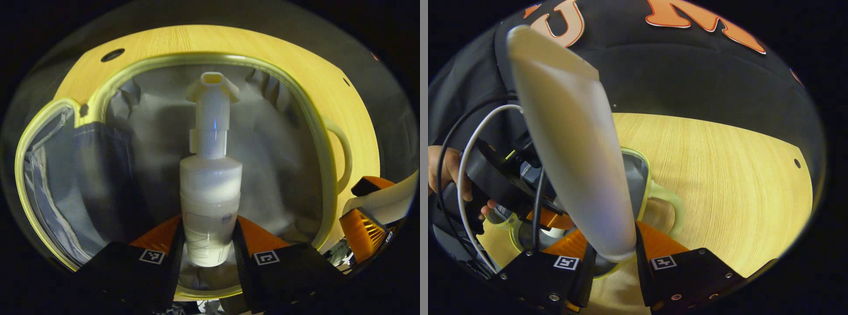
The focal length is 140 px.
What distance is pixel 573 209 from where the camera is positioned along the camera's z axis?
69mm

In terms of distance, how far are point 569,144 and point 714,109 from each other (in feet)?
1.799

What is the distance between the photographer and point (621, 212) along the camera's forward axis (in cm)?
8.2

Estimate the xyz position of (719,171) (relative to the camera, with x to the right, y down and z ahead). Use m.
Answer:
(0.193, 0.029, 0.300)

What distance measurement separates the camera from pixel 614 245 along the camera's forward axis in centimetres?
8.6

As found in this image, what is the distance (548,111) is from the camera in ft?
0.162

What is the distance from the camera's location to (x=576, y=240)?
0.091 meters

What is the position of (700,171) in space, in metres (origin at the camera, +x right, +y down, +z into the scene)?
(0.142, 0.031, 0.304)

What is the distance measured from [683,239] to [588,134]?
0.236 meters

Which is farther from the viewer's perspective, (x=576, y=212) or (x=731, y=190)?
(x=731, y=190)

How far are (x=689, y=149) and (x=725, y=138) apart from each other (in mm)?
150

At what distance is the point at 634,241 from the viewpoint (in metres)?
0.100

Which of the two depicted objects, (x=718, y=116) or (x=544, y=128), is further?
(x=718, y=116)

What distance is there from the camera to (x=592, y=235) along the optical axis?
0.078 metres

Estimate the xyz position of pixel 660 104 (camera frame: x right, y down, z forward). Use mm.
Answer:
(93, -230, 516)

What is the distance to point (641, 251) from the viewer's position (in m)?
0.084

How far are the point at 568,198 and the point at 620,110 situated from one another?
1.931ft

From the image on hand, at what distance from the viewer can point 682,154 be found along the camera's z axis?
0.350 meters

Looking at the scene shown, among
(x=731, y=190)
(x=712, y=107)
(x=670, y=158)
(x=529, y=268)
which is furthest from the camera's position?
(x=712, y=107)

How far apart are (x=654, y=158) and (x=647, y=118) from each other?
218mm

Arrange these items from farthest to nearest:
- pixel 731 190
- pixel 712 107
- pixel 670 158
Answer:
pixel 712 107 > pixel 670 158 > pixel 731 190

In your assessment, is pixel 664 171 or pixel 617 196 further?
pixel 664 171
